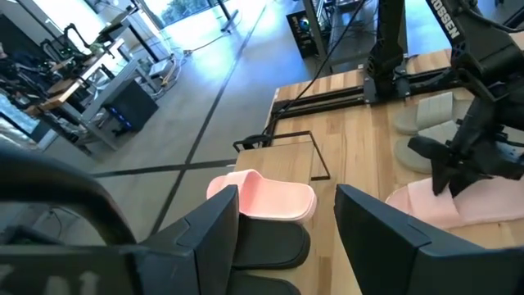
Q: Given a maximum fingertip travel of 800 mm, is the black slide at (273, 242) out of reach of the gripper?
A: No.
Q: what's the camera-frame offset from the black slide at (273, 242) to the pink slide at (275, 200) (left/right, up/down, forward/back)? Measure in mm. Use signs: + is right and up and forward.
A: (+5, +60, +59)
